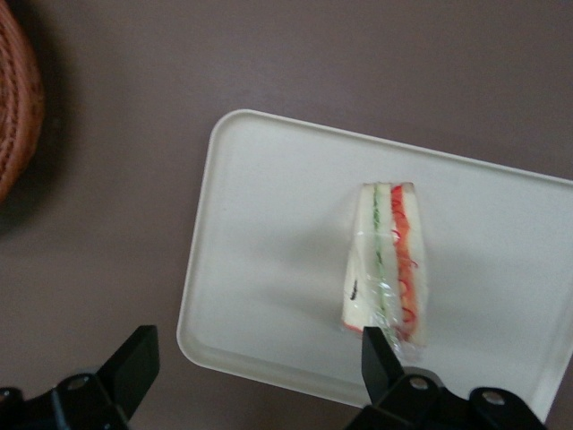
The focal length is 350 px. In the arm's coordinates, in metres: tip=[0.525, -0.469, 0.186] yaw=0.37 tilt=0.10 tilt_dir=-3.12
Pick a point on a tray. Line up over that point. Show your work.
Tray: pixel (269, 260)
Going straight down, the gripper lands at: (293, 248)
Offset right in the picture ≈ -0.024 m
Offset up in the picture ≈ -0.012 m
Picture right, in the arm's axes = (cos(yaw), sin(yaw)) = (cos(0.37), sin(0.37)) = (0.932, 0.362)
Picture up, in the arm's axes = (-sin(yaw), cos(yaw)) = (-0.362, 0.932)
Move = offset right × picture right + offset up × picture up = -0.024 × (0.932, 0.362) + (-0.012) × (-0.362, 0.932) = (-0.018, -0.020) m
Target = tip + move = (0.525, -0.469) + (-0.018, -0.020) = (0.507, -0.489) m
Distance to move = √((-0.018)² + (-0.020)²) = 0.027 m
Lined up to begin with (within 0.02 m)? 0.027 ≥ 0.02, so no
